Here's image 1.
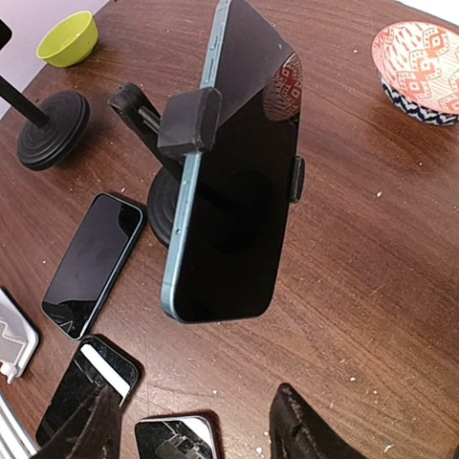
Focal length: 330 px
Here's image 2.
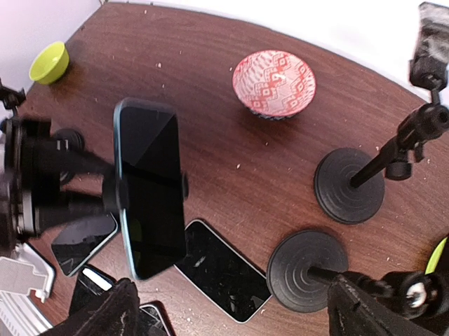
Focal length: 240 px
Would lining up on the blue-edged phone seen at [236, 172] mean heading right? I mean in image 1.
yep
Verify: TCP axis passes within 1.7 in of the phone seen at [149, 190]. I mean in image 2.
nope
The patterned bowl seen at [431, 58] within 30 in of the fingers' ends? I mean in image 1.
yep
